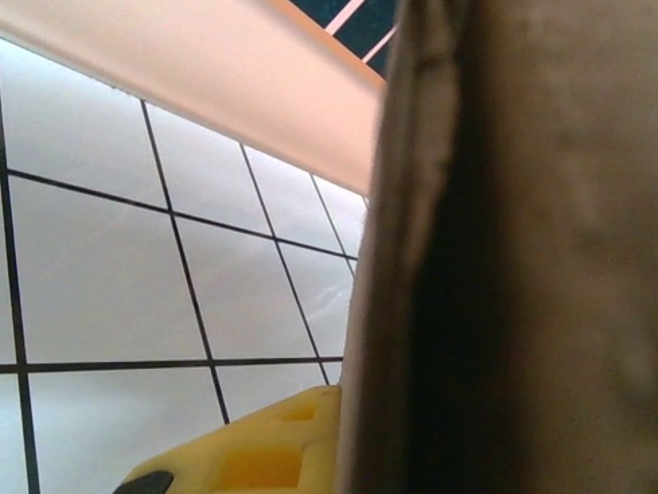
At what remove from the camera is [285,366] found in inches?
13.45

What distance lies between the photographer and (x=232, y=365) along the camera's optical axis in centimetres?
30.6

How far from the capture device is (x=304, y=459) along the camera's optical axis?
7.0cm

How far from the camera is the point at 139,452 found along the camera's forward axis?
9.19 inches

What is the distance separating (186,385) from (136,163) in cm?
14.5

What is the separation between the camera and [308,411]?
0.08 meters

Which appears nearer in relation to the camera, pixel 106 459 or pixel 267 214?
pixel 106 459

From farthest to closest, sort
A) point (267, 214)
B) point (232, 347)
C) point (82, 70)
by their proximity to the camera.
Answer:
point (267, 214)
point (82, 70)
point (232, 347)

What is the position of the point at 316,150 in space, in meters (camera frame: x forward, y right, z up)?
(0.553, -0.012, 0.101)

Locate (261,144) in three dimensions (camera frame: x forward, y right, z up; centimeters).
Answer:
(50.4, -6.4, 9.7)

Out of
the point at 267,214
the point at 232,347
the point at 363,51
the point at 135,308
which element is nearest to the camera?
the point at 135,308

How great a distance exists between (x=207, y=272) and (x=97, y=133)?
10.7 cm

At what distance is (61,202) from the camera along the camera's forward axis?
0.27 metres

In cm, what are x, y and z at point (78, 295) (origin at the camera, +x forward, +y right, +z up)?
(25.2, -11.7, -2.3)

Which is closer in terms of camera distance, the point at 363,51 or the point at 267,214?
the point at 267,214

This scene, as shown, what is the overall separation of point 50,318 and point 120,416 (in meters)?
0.05

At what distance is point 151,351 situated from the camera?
267 millimetres

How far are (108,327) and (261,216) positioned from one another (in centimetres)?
18.2

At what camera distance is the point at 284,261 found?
40.8 centimetres

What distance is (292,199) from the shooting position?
47.4 cm

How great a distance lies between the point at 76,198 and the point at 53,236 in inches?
1.22

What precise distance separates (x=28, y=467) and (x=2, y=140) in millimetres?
157

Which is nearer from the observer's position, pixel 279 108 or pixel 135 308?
pixel 135 308
